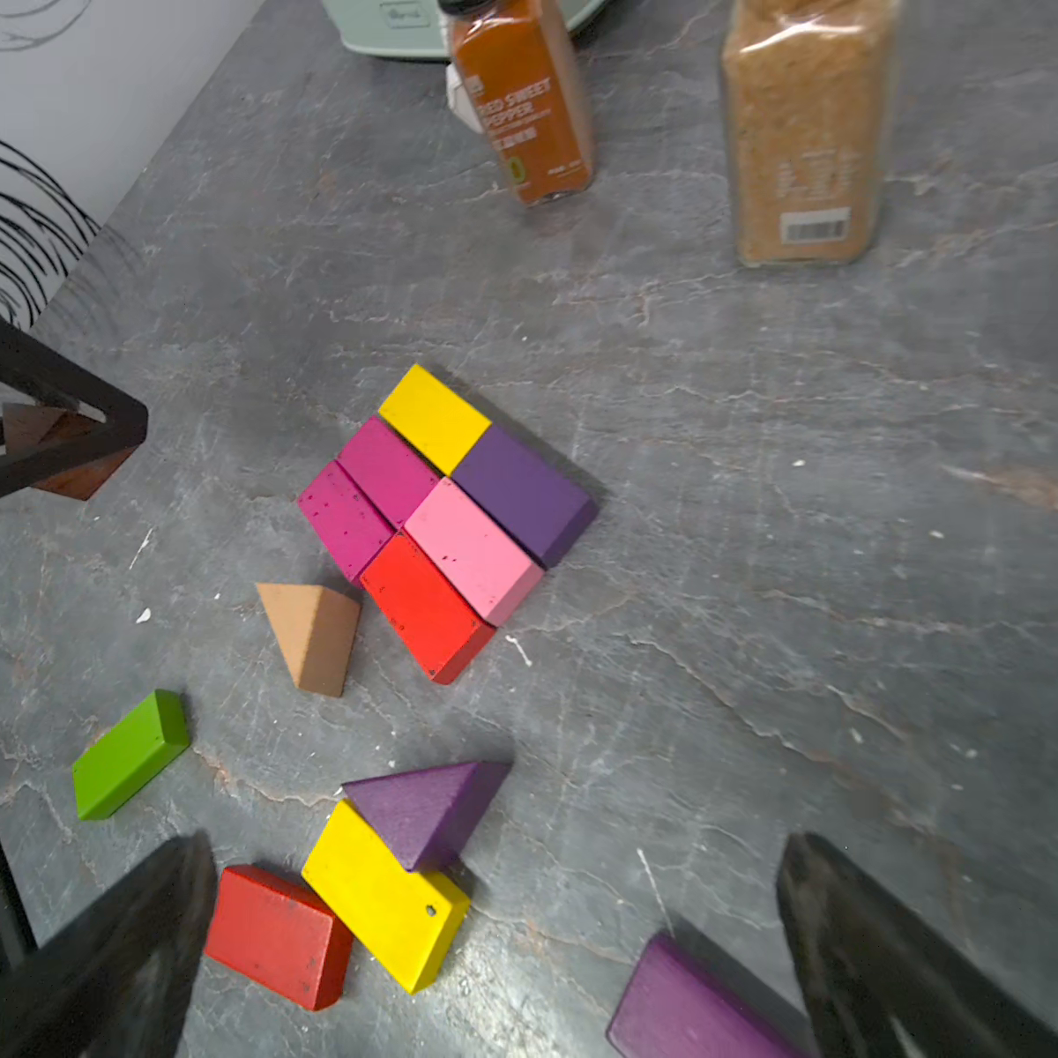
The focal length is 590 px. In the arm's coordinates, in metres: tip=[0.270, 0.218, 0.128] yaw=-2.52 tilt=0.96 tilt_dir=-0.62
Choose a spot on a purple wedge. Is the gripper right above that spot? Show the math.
Purple wedge: at (428, 813)
Spot straight below the gripper: (651, 839)
Offset right in the image ≈ -0.068 m
Offset up in the image ≈ 0.007 m
Image right, in the arm's axes = (cos(yaw), sin(yaw)) = (cos(-2.52), sin(-2.52)) = (-0.813, -0.582)
Image up, in the arm's axes = (-sin(yaw), cos(yaw)) = (0.582, -0.813)
Move = offset right · image right + offset up · image up = -0.068 · (-0.813, -0.582) + 0.007 · (0.582, -0.813) = (0.059, 0.034) m
Target = tip + move = (0.270, 0.218) + (0.059, 0.034) = (0.329, 0.252) m
Distance to move = √(0.059² + 0.034²) = 0.068 m
Lined up (within 0.02 m)? 0.068 ≥ 0.02, so no
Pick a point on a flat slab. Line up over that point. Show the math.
Flat slab: at (446, 524)
Spot straight below the gripper: (651, 839)
Offset right in the image ≈ -0.073 m
Offset up in the image ≈ 0.113 m
Image right, in the arm's axes = (cos(yaw), sin(yaw)) = (cos(-2.52), sin(-2.52)) = (-0.813, -0.582)
Image up, in the arm's axes = (-sin(yaw), cos(yaw)) = (0.582, -0.813)
Move = offset right · image right + offset up · image up = -0.073 · (-0.813, -0.582) + 0.113 · (0.582, -0.813) = (0.125, -0.049) m
Target = tip + move = (0.270, 0.218) + (0.125, -0.049) = (0.395, 0.169) m
Distance to move = √(0.125² + (-0.049)²) = 0.134 m
Already lined up (within 0.02 m)? 0.134 ≥ 0.02, so no
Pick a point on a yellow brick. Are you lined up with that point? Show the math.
Yellow brick: at (387, 895)
Spot straight below the gripper: (651, 839)
Offset right in the image ≈ -0.092 m
Offset up in the image ≈ -0.018 m
Image right, in the arm's axes = (cos(yaw), sin(yaw)) = (cos(-2.52), sin(-2.52)) = (-0.813, -0.582)
Image up, in the arm's axes = (-sin(yaw), cos(yaw)) = (0.582, -0.813)
Move = offset right · image right + offset up · image up = -0.092 · (-0.813, -0.582) + (-0.018) · (0.582, -0.813) = (0.064, 0.068) m
Target = tip + move = (0.270, 0.218) + (0.064, 0.068) = (0.334, 0.286) m
Distance to move = √(0.064² + 0.068²) = 0.093 m
Lined up (within 0.02 m)? 0.093 ≥ 0.02, so no
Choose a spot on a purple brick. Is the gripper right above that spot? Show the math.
Purple brick: at (684, 1009)
Spot straight below the gripper: (651, 839)
Offset right in the image ≈ 0.008 m
Offset up in the image ≈ -0.039 m
Image right, in the arm's axes = (cos(yaw), sin(yaw)) = (cos(-2.52), sin(-2.52)) = (-0.813, -0.582)
Image up, in the arm's axes = (-sin(yaw), cos(yaw)) = (0.582, -0.813)
Move = offset right · image right + offset up · image up = 0.008 · (-0.813, -0.582) + (-0.039) · (0.582, -0.813) = (-0.029, 0.027) m
Target = tip + move = (0.270, 0.218) + (-0.029, 0.027) = (0.241, 0.245) m
Distance to move = √((-0.029)² + 0.027²) = 0.040 m
Lined up (within 0.02 m)? 0.040 ≥ 0.02, so no
